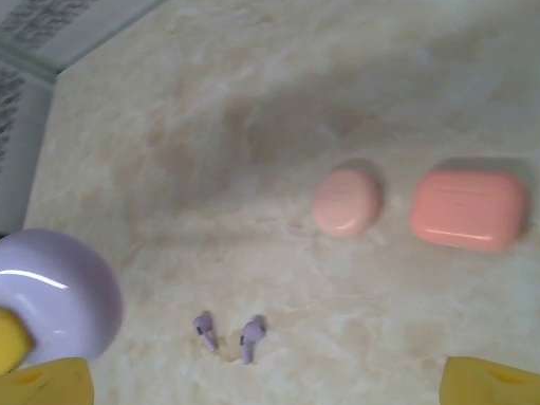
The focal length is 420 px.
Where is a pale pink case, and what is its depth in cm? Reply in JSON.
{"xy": [473, 210], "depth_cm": 22.4}
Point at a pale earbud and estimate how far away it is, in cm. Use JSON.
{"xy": [254, 332], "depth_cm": 31.6}
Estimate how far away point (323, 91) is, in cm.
34.1
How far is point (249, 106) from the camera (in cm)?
39.5
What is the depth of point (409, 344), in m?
0.250
